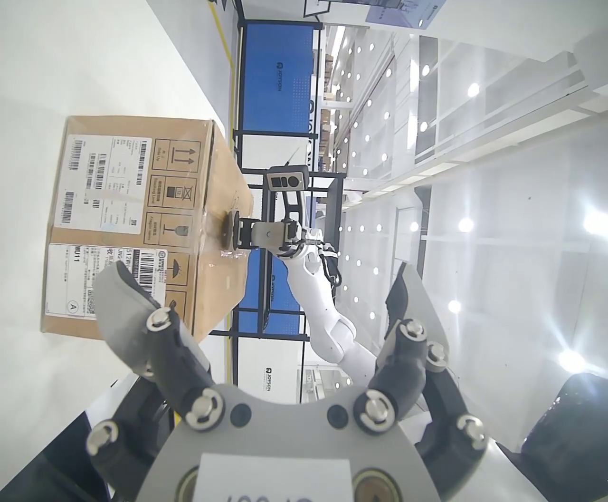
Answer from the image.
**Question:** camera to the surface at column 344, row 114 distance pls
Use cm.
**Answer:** It's 545.9 cm away.

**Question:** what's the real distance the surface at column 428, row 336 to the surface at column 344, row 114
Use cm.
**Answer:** It's about 651.8 cm.

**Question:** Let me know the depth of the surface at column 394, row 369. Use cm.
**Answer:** Maybe 6.8 cm.

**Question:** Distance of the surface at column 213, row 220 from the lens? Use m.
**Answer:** The depth is 0.258 m.

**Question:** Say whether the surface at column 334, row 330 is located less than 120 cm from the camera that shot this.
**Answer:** Yes.

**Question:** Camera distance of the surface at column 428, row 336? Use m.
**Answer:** Looks like 0.083 m.

